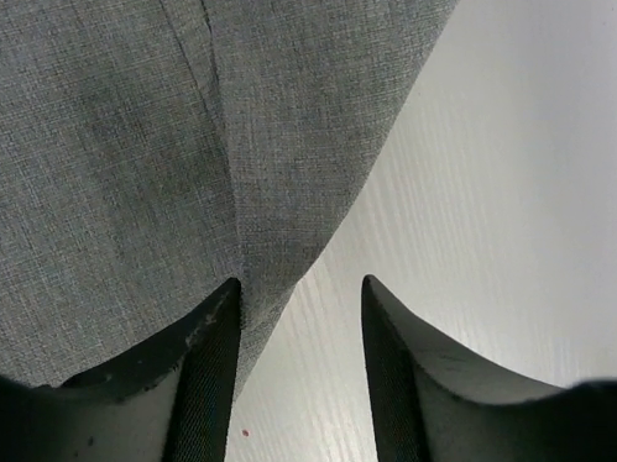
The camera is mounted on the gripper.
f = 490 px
[request] Looking at this photo, what's the depth of point x=461, y=330?
[A] 22.9 cm
[B] 49.9 cm
[reply] [A] 22.9 cm
[request] does point x=597, y=218 sit closer to the lens than point x=383, y=271 does
[A] Yes
[B] No
[reply] [B] No
[request] Compute the depth of point x=339, y=441 in camera coordinates.
[A] 34.4 cm
[B] 21.8 cm
[C] 54.1 cm
[D] 13.9 cm
[reply] [B] 21.8 cm
[request] farther from camera: point x=219, y=351 or point x=324, y=374?
[A] point x=219, y=351
[B] point x=324, y=374
[reply] [B] point x=324, y=374
[request] Let me know the depth of point x=263, y=355.
[A] 4.6 cm
[B] 38.7 cm
[C] 19.1 cm
[D] 9.4 cm
[reply] [C] 19.1 cm
[request] How far is it from point x=324, y=374 over to point x=461, y=330?
[A] 11.9 cm
[B] 7.1 cm
[reply] [B] 7.1 cm
